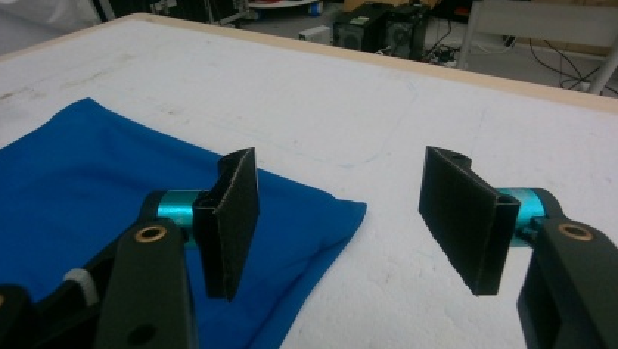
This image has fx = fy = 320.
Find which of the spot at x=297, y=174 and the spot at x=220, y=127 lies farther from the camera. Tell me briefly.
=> Farther: the spot at x=220, y=127
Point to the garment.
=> x=86, y=174
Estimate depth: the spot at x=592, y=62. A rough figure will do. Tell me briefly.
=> Looks like 181 centimetres.
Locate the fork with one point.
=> I don't see the fork anywhere in the frame.
